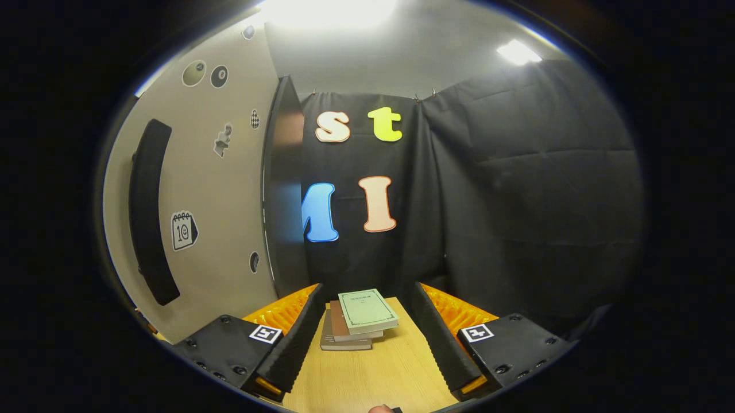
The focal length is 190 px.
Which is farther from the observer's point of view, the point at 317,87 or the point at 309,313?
the point at 317,87

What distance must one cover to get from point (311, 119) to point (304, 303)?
89.7 centimetres

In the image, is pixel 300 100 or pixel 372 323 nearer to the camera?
pixel 372 323

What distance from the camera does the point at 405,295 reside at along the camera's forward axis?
0.816m

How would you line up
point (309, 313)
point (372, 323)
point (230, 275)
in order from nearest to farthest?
point (309, 313) < point (230, 275) < point (372, 323)

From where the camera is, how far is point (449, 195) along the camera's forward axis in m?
0.751

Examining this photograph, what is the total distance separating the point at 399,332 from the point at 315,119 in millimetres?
1049

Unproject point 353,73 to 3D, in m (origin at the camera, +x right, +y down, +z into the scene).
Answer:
(-0.094, -0.982, 0.830)

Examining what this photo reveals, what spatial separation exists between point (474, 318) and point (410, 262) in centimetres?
77.6

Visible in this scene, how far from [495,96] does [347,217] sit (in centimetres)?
92.2

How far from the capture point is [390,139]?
33.12 inches

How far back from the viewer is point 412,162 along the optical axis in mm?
847

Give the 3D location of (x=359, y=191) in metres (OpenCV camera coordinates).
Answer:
(-0.038, -0.098, 0.794)

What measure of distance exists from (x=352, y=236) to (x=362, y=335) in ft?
1.547

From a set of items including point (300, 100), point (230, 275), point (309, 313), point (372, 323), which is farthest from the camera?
point (300, 100)

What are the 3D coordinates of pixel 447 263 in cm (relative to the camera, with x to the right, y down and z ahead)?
(36.1, 26.9, 74.7)

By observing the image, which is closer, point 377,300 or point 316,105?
point 377,300

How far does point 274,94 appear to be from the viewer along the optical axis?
0.279 m

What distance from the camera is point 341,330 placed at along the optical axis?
0.415 meters

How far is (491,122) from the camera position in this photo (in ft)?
1.771

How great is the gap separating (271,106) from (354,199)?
557 millimetres

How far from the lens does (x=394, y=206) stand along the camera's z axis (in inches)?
32.79

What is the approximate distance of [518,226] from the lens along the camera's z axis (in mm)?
484
